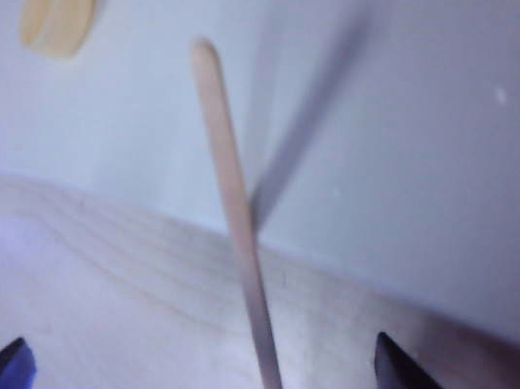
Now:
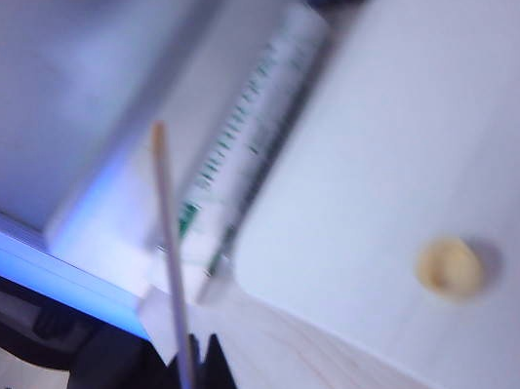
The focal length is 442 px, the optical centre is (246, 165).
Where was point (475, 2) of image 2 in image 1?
out of view
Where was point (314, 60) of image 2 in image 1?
out of view
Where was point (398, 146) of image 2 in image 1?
out of view
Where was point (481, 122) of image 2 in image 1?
out of view
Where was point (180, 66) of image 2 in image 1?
out of view
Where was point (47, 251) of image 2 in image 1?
out of view
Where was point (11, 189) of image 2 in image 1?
out of view
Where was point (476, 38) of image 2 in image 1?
out of view
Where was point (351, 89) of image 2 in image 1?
out of view
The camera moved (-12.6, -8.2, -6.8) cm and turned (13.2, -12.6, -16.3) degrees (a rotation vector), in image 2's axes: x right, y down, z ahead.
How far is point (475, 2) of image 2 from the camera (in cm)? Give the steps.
Same point in image 1: out of view, so can't triangulate
Depth by eye ≈ 34.4 cm
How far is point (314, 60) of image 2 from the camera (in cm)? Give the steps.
Same point in image 1: out of view, so can't triangulate
Depth by eye ≈ 59.4 cm
